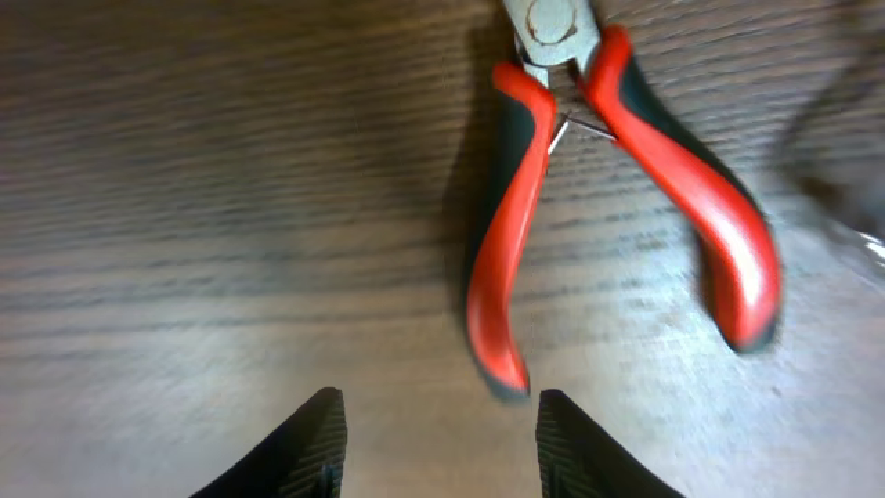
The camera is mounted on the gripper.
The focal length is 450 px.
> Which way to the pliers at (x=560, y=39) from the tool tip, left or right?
Right, as far as I can tell.
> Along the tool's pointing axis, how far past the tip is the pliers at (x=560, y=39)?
Around 0.011 m forward.
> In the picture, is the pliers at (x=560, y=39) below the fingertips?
No.
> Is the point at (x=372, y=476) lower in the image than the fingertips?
Yes.
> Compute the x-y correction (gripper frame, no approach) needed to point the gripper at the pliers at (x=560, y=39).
Go 0.021 m right and 0.072 m up.
